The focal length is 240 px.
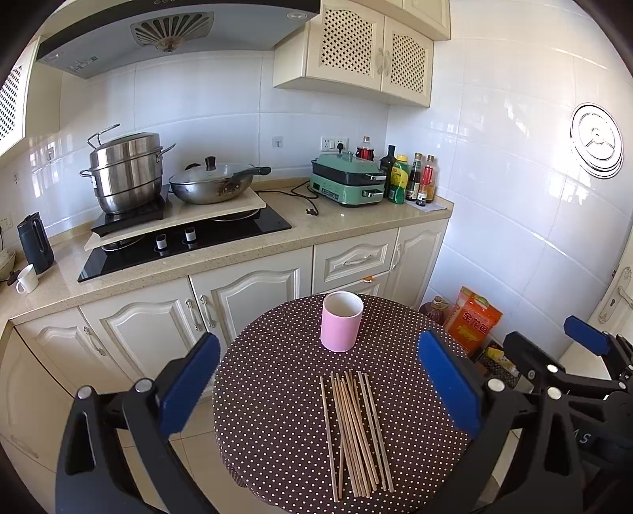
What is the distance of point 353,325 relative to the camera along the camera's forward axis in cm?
46.1

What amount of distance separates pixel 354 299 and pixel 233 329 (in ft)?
1.674

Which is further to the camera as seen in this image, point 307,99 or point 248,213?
point 307,99

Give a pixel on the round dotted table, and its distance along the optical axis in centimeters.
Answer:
(276,395), 40.2 centimeters

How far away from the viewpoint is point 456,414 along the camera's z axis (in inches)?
2.72

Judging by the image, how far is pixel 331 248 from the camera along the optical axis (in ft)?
2.734

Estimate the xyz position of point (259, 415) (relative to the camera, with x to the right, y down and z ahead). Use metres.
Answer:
(-0.104, 0.268, 0.362)

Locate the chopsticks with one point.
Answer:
(351, 426)

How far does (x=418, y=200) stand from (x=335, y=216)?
500 mm

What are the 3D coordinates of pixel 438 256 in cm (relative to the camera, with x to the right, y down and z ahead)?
(68.1, -4.8, 125.6)

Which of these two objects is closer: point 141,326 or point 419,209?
point 141,326

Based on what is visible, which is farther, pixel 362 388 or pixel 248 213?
pixel 248 213

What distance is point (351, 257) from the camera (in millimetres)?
911

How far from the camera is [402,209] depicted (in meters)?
1.040

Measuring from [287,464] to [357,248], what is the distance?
74.7cm

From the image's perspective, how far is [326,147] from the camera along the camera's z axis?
4.020 feet

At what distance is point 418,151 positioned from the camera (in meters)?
1.187

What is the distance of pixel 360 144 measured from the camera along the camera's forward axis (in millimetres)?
1189

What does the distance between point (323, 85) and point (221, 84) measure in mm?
454
